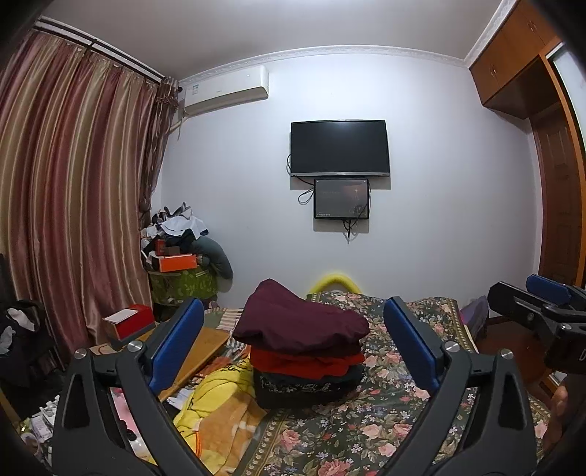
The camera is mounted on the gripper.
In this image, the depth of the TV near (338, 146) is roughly 154.5 cm.
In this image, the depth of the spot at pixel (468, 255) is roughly 143.4 cm.
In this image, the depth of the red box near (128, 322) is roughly 82.1 cm.
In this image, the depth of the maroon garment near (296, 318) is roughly 46.2 cm.
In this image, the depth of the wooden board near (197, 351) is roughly 72.1 cm.
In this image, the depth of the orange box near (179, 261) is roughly 142.4 cm.
